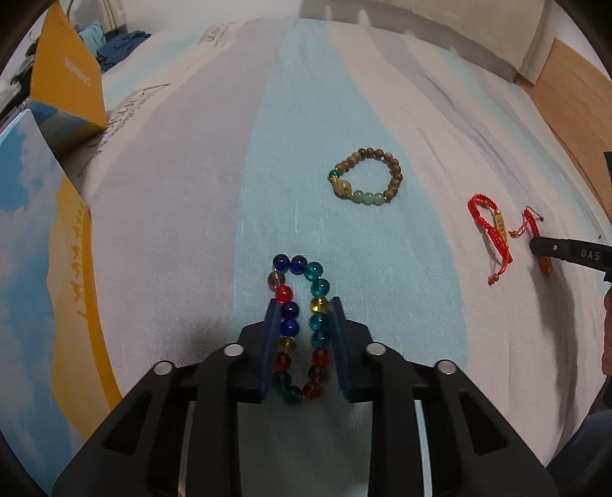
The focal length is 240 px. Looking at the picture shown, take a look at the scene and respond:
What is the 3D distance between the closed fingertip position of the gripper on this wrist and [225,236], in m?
0.066

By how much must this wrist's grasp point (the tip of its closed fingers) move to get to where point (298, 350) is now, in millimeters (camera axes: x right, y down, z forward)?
(-3, 15, -18)

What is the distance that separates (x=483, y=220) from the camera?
0.512 feet

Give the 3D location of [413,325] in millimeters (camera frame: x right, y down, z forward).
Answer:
(64, 44, 123)

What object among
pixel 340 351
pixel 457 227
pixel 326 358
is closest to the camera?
pixel 340 351

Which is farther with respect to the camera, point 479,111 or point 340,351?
point 479,111

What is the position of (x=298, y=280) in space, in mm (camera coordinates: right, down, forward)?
(-4, 16, 130)

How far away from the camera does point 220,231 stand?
0.461ft

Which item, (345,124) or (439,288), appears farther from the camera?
(345,124)

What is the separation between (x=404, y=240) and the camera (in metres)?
0.148

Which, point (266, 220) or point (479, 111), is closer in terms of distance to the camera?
point (266, 220)

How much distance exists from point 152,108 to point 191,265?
275 mm

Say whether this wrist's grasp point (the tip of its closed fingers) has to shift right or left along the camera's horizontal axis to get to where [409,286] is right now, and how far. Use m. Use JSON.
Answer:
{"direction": "right", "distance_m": 0.065}

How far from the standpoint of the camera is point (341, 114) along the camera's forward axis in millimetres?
230

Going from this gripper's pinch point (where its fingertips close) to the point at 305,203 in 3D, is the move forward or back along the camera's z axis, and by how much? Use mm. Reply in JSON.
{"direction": "forward", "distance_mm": 25}

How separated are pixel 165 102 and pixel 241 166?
21.5 centimetres

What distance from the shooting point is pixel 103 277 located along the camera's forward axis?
0.115 meters

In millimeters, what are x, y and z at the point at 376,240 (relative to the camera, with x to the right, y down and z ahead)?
(46, -7, 147)

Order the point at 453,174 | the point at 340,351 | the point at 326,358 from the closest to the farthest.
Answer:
1. the point at 340,351
2. the point at 326,358
3. the point at 453,174

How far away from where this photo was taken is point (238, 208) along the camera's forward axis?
15.0 centimetres

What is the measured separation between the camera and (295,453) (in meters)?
0.086

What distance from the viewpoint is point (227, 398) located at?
2.18 inches

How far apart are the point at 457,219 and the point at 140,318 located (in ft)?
0.778

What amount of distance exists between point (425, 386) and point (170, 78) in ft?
1.758

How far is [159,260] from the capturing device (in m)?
0.126

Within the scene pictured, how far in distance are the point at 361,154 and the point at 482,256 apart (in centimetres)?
13.1

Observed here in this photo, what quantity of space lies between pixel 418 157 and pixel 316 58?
1.155 feet
